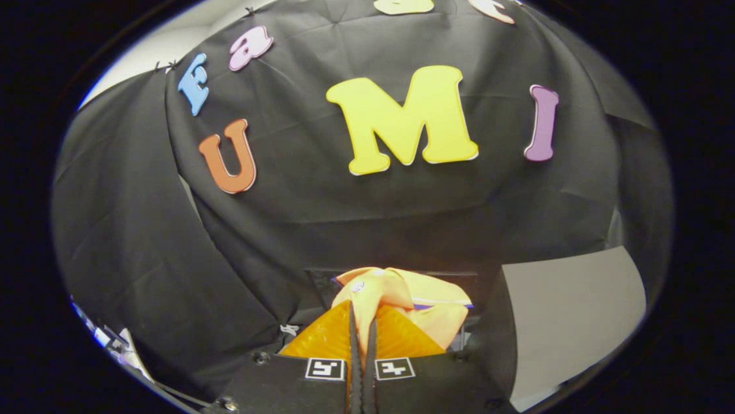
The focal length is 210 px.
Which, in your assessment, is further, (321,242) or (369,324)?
(321,242)

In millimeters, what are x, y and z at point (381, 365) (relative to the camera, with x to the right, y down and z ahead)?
(6, 71, 59)

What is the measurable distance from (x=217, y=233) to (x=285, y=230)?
404mm

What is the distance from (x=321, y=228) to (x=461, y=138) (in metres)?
0.568

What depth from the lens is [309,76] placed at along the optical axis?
0.487 meters

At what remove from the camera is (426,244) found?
0.696 metres

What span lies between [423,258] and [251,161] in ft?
2.430

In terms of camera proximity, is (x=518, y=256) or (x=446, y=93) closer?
(x=446, y=93)

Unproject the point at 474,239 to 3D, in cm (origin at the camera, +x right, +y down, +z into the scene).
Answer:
(37.3, 12.3, 65.7)

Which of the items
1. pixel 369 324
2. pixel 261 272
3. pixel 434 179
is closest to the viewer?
pixel 369 324

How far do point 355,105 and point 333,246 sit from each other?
0.558 meters

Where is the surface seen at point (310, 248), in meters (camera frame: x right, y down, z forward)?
(-0.225, 0.188, 0.799)

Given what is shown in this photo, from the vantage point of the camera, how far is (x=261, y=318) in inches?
36.81

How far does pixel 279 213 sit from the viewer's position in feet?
2.417

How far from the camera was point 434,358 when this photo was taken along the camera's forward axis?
61 millimetres

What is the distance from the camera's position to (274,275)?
96.5cm

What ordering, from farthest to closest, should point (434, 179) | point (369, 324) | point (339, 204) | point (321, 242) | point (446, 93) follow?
point (321, 242) > point (339, 204) > point (434, 179) > point (446, 93) > point (369, 324)

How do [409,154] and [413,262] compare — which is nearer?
[409,154]

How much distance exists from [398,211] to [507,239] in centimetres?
43.4

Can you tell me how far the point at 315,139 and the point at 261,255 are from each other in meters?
0.674

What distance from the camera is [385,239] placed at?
27.94 inches

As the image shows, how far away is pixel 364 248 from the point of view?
2.449 ft

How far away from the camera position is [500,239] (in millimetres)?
639
